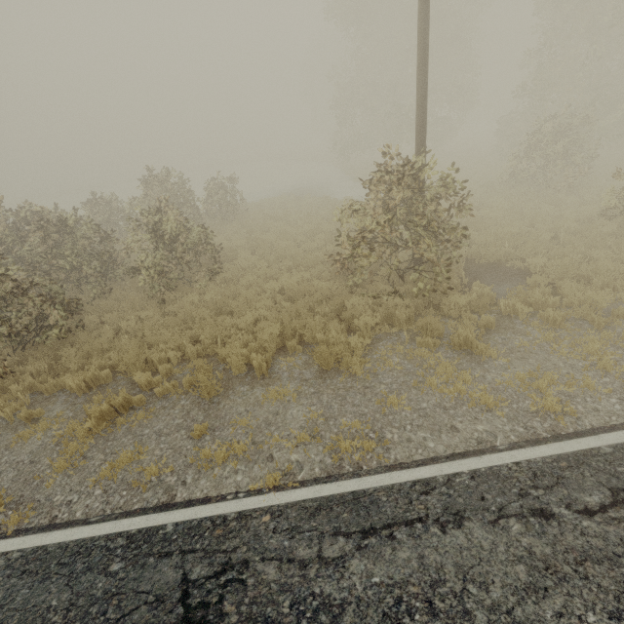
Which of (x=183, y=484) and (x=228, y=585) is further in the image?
(x=183, y=484)

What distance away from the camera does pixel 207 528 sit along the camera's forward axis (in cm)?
396

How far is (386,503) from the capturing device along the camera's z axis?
3912 millimetres

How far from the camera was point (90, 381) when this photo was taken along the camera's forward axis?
6938 mm

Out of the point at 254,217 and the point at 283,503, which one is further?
the point at 254,217

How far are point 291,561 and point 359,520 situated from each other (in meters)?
0.90

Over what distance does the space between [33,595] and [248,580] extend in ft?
8.29

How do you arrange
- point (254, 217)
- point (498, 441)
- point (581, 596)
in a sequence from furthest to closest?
1. point (254, 217)
2. point (498, 441)
3. point (581, 596)

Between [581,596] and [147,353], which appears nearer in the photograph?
[581,596]

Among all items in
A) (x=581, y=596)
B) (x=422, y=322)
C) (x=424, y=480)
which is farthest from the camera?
(x=422, y=322)

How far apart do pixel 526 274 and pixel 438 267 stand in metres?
3.72

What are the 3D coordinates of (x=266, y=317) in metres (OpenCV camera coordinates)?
(-1.29, 0.15, 8.84)

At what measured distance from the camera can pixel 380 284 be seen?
8977mm

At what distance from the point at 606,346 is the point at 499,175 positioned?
13.6m

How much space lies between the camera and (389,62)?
1094 inches

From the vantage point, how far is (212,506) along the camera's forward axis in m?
4.21

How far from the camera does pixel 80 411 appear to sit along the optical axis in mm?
6438

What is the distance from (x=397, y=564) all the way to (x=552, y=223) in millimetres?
12831

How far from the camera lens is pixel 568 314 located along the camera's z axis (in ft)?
22.6

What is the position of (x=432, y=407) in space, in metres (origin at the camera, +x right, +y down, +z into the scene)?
(2.04, 1.61, 5.29)

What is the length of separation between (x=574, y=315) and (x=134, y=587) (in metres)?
8.94

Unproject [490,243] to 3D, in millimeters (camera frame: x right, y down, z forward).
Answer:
(6003, -2306, 10469)
